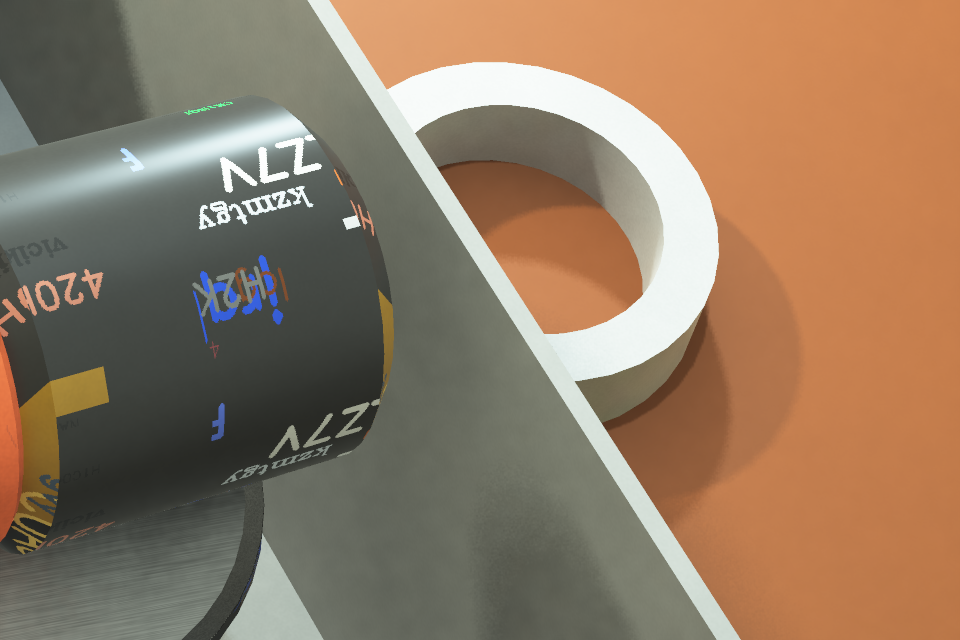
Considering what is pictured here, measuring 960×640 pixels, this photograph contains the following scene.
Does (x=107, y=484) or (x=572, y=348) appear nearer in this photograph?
(x=107, y=484)

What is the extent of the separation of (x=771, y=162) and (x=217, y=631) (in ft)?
0.947

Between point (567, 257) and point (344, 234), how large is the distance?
0.256 metres

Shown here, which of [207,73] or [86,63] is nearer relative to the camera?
[207,73]

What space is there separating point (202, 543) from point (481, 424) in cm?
6.6

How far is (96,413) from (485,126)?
0.297 m

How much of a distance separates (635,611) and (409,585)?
107 millimetres

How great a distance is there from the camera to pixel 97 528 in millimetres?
685

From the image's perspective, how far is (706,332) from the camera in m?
0.930

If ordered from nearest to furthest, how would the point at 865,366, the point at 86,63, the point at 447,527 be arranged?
the point at 447,527
the point at 86,63
the point at 865,366

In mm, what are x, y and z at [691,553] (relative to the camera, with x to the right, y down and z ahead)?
(54, 60, 886)

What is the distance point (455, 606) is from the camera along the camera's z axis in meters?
0.771

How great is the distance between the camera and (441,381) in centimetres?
74.2

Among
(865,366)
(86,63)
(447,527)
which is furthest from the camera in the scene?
(865,366)

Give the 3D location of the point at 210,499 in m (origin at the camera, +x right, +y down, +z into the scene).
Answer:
(-0.058, 0.039, 0.743)

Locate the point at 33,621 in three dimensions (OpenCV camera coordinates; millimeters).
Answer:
(-95, 64, 736)

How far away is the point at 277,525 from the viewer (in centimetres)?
85.0

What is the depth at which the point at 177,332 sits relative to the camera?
66.6 centimetres

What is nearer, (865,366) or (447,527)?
(447,527)

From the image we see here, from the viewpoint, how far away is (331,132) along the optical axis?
75.3 cm

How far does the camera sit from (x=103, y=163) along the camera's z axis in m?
0.679

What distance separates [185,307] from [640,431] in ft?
0.856

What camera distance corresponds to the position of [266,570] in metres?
0.854
